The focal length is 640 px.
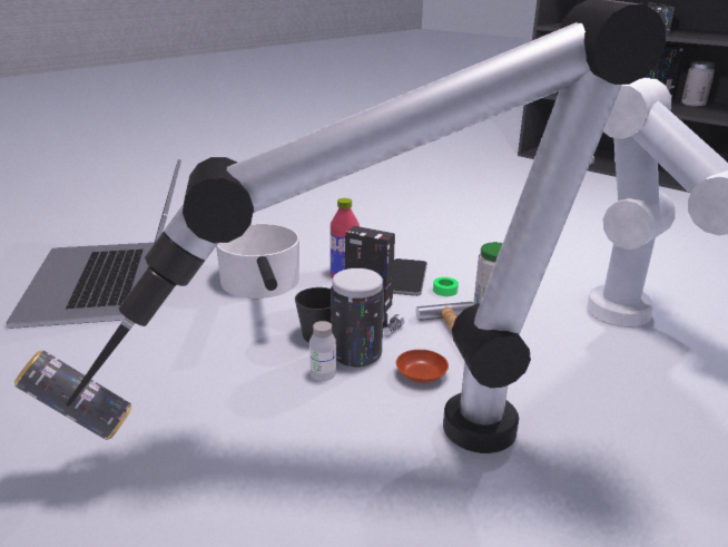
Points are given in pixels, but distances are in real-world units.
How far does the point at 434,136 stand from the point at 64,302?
0.856 meters

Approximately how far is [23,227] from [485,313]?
1275mm

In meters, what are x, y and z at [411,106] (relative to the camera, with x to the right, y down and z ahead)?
(0.053, -0.187, 0.722)

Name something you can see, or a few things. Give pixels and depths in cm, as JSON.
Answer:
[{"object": "laptop", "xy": [85, 281], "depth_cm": 131.8}, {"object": "pot", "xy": [246, 267], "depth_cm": 125.8}, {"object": "bottle", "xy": [323, 352], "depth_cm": 101.9}]

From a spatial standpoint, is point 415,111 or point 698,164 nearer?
point 415,111

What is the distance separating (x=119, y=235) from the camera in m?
1.566

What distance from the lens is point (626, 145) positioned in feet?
3.665

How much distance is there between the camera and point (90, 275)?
52.78 inches

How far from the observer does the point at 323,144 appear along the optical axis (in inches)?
29.00

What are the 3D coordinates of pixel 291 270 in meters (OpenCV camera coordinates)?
(-0.148, -0.007, 1.305)

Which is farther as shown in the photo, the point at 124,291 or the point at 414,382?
the point at 124,291

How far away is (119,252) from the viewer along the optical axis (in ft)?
4.749

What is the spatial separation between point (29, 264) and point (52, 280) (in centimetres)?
13.7

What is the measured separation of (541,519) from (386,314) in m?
0.500

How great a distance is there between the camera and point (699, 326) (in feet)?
3.999

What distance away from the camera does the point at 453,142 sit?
7.895ft

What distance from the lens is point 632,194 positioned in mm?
1135

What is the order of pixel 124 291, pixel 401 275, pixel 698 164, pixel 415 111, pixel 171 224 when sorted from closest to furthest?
pixel 415 111, pixel 171 224, pixel 698 164, pixel 124 291, pixel 401 275
